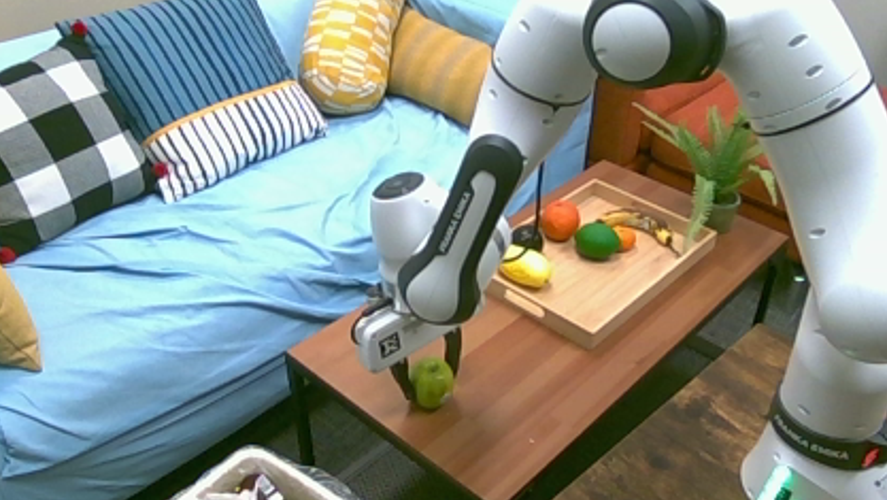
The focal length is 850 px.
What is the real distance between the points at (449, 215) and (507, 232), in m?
0.147
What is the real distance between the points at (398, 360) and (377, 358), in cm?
4.5
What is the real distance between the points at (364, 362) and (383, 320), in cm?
6.7
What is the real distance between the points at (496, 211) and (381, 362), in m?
0.331
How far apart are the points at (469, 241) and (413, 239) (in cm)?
13.8
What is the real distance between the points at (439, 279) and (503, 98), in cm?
21.7
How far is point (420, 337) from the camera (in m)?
1.165
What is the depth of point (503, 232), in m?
1.046
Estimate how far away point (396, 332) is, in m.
1.139
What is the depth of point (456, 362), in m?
1.242
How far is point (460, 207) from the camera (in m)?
0.919
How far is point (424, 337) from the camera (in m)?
1.170
